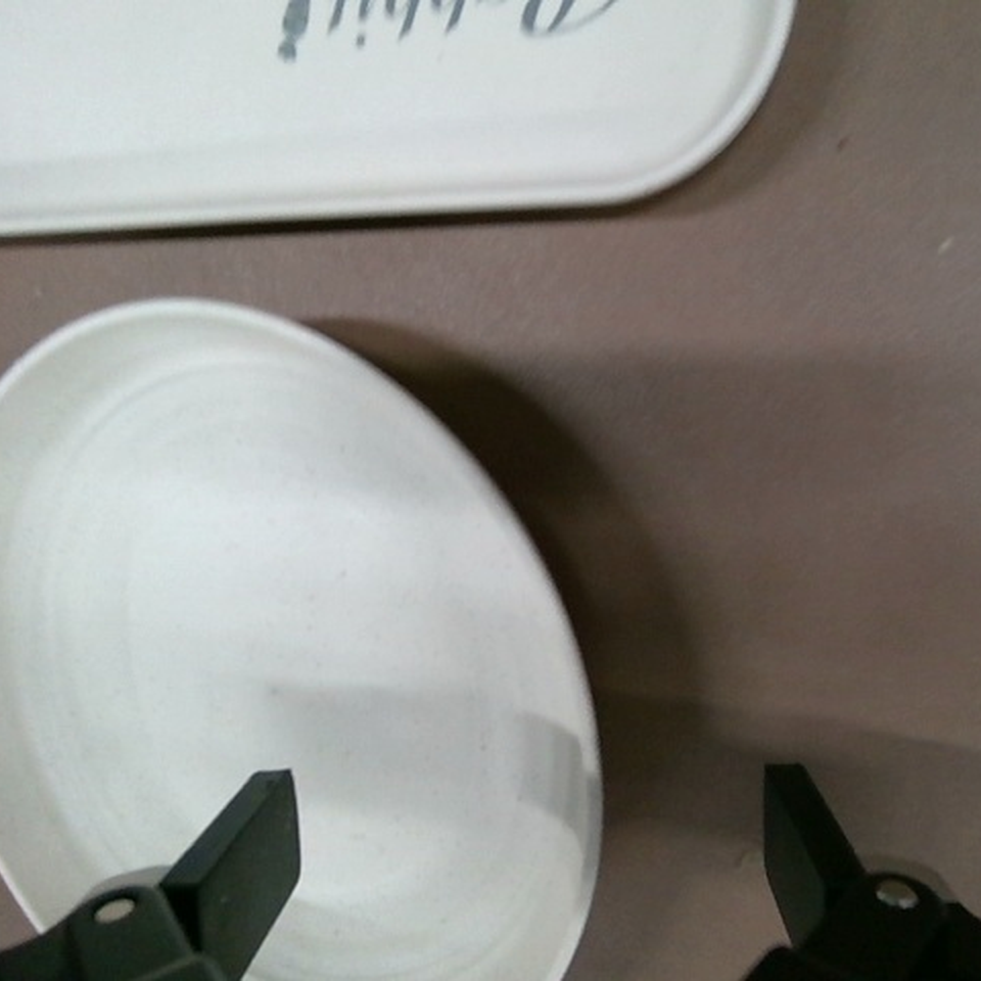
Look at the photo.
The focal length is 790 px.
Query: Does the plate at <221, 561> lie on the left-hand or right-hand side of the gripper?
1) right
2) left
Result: 2) left
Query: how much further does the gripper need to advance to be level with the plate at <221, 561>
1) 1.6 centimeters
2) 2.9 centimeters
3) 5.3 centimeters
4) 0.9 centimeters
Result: 3) 5.3 centimeters
